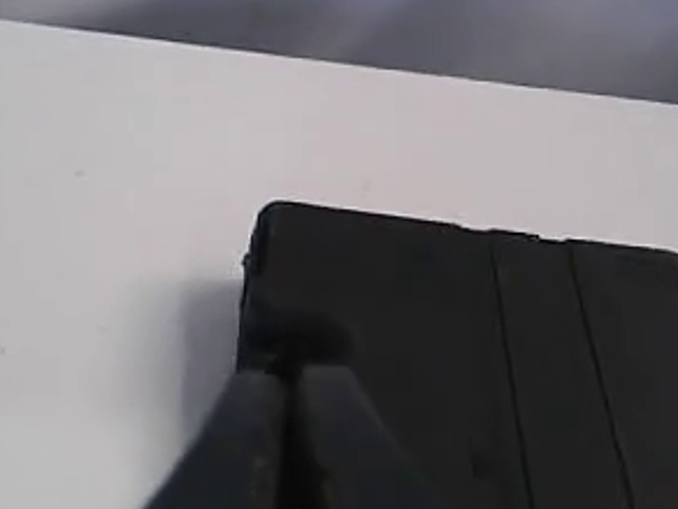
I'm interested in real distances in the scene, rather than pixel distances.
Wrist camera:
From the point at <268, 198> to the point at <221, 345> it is 4.5 inches.
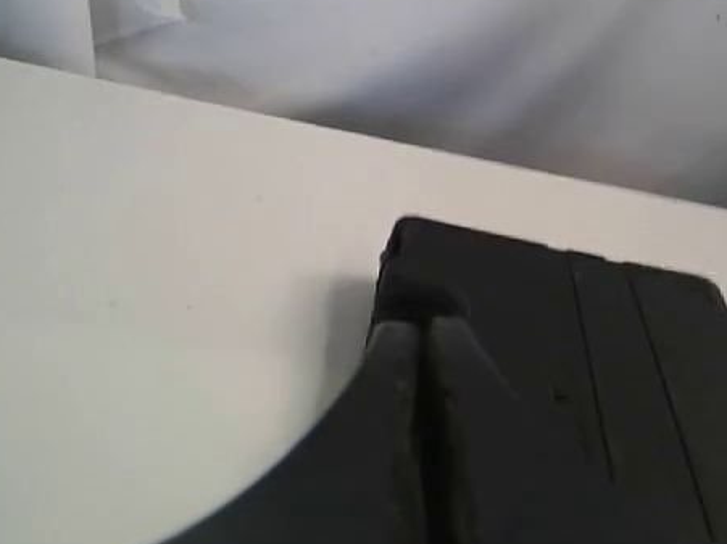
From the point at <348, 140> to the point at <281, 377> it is 12.0 inches.
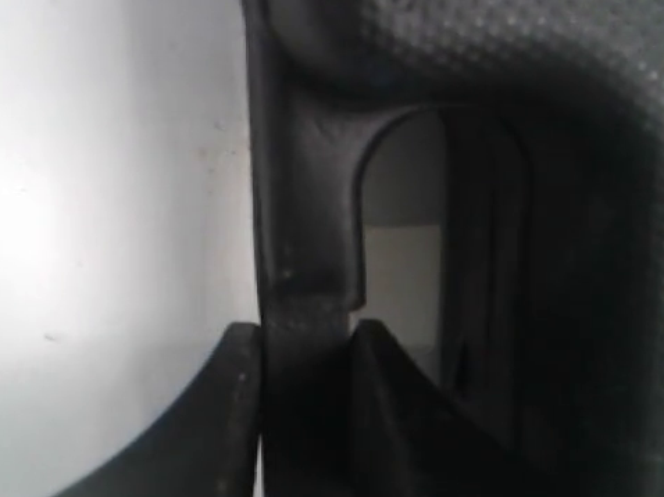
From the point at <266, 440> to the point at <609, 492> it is 2.0 inches.
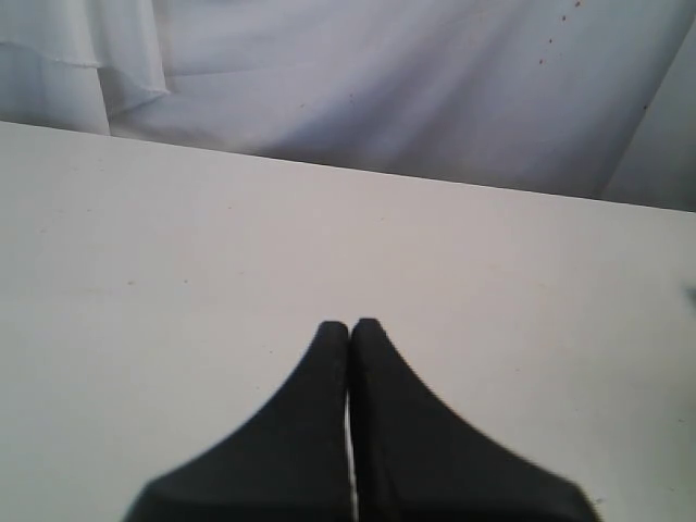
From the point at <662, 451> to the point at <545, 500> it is 14.8 inches.
